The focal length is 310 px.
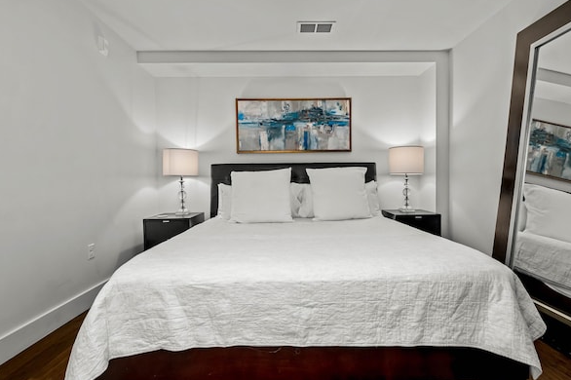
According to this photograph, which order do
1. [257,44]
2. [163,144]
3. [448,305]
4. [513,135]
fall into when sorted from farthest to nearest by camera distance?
[163,144], [257,44], [513,135], [448,305]

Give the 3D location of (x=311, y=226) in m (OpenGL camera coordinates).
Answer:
(0.22, -0.31, -2.58)

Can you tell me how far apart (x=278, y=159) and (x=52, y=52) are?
2263mm

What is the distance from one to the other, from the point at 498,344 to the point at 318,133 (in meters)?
2.80

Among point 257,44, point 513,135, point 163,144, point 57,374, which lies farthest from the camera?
point 163,144

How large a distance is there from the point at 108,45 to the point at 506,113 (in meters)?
3.49

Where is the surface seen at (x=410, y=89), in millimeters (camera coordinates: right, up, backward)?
(1526, 1225, -3748)

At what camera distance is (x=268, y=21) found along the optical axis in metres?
2.76

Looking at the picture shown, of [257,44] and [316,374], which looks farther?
[257,44]

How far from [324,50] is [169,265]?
279cm

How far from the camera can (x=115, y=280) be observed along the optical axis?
55.2 inches

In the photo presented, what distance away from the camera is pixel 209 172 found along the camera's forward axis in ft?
12.4

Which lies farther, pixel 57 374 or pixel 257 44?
pixel 257 44

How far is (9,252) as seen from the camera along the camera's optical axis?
6.14ft

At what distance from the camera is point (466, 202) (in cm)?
305

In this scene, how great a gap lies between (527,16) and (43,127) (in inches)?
139

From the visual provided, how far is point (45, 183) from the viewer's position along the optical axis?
213cm

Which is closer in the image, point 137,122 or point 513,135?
point 513,135

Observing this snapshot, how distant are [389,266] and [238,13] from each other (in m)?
2.35

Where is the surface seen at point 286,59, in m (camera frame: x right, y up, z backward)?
(0.02, 1.39, -3.34)

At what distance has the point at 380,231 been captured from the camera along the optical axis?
7.55 ft

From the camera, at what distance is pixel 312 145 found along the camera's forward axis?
3.72 meters

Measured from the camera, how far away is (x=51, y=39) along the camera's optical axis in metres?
2.21
